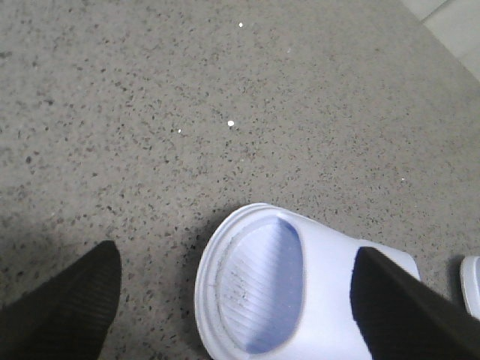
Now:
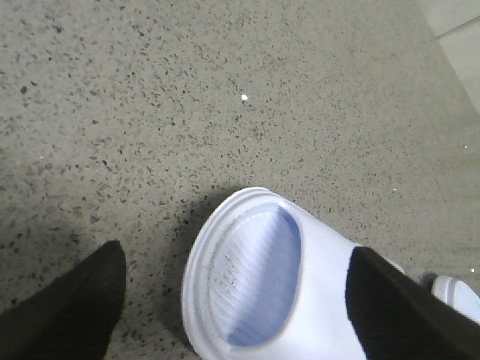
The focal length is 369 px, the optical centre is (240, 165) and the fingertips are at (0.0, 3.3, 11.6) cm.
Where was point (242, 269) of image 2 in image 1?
[252, 282]
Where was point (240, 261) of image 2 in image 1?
[248, 274]
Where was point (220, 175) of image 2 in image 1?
[220, 198]
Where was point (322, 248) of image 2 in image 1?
[325, 251]
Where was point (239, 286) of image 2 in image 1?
[251, 298]
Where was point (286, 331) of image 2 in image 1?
[298, 334]
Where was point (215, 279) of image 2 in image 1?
[225, 295]
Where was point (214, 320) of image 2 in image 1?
[229, 333]
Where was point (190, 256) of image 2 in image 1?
[197, 277]
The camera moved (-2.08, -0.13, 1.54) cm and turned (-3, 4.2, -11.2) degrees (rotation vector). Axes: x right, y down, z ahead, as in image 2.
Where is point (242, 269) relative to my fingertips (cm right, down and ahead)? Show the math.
In image 1: (252, 282)
Lens distortion: small
Without the rotation = (252, 282) rotated by (3, -4.2, 11.2) degrees = (204, 259)
Parallax in x = 204 − 242 = -38 px
Pixels from centre = 204 − 240 = -36 px
Depth = (focal length × move right − pixels from centre × move ahead) ÷ parallax = (369 × (-2.08) − (-36) × 1.54) ÷ (-38) = (-767.52 − (-55.44)) ÷ (-38) = -712.08 ÷ (-38) = 18.7 cm
Right of the camera = (x − centre x) × depth ÷ focal length = (242 − 240) × 18.7 ÷ 369 = 0.1 cm
Down from the camera = (y − centre y) × depth ÷ focal length = (269 − 165) × 18.7 ÷ 369 = 5.3 cm
From the fingertips = (right, down, depth) − fingertips = (0.1, 5.3, 18.7) − (0.0, 3.3, 11.6) = (0.1, 2.0, 7.1) cm
Between the fingers? no
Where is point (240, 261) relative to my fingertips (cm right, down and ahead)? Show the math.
In image 1: (248, 274)
Lens distortion: small
Without the rotation = (248, 274) rotated by (3, -4.2, 11.2) degrees = (202, 251)
Parallax in x = 202 − 240 = -38 px
Pixels from centre = 202 − 240 = -38 px
Depth = (focal length × move right − pixels from centre × move ahead) ÷ parallax = (369 × (-2.08) − (-38) × 1.54) ÷ (-38) = (-767.52 − (-58.52)) ÷ (-38) = -709 ÷ (-38) = 18.7 cm
Right of the camera = (x − centre x) × depth ÷ focal length = (240 − 240) × 18.7 ÷ 369 = 0.0 cm
Down from the camera = (y − centre y) × depth ÷ focal length = (261 − 165) × 18.7 ÷ 369 = 4.9 cm
From the fingertips = (right, down, depth) − fingertips = (0.0, 4.9, 18.7) − (0.0, 3.3, 11.6) = (0.0, 1.6, 7.1) cm
Between the fingers? no
